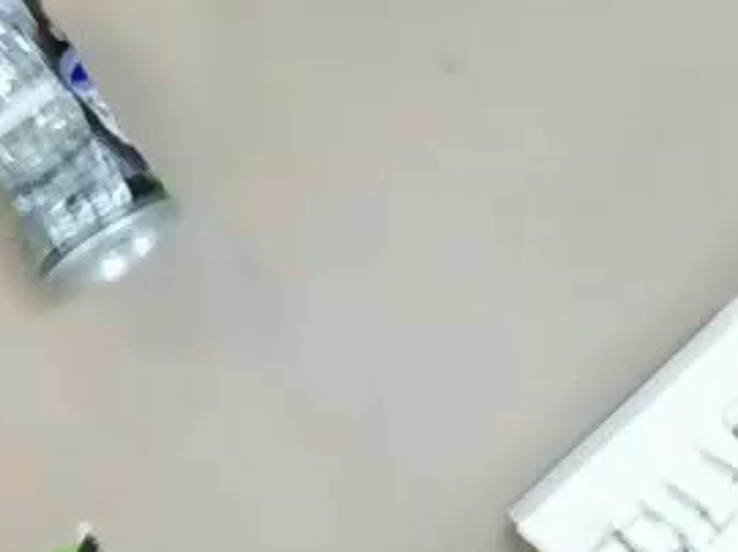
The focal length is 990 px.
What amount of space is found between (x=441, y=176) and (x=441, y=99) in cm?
3.1

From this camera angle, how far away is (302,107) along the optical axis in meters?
0.362

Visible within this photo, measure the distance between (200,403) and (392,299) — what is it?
77mm

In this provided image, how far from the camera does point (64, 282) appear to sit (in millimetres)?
332

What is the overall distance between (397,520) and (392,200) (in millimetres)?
115

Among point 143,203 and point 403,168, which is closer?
point 143,203

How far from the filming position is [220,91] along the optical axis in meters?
0.358

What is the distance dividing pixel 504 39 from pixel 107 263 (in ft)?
0.584

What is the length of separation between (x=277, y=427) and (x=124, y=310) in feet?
0.219

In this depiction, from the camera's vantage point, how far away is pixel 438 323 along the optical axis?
1.165ft

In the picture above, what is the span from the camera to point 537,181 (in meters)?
0.375

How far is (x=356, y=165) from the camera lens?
362 mm

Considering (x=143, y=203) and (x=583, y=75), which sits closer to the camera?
(x=143, y=203)

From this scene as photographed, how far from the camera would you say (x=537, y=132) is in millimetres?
379

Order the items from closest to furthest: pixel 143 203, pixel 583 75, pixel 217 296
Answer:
pixel 143 203, pixel 217 296, pixel 583 75

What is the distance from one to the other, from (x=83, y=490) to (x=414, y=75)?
0.195 meters

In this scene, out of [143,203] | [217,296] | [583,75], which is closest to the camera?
[143,203]

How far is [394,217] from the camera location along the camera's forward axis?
1.182 ft

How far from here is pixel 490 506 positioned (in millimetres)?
345

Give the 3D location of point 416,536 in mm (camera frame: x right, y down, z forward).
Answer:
(17, 91, 337)

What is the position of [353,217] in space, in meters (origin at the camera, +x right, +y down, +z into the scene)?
(-0.005, -0.021, 0.357)

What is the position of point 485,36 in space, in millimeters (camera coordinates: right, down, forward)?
(46, -95, 383)

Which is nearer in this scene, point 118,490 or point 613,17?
point 118,490
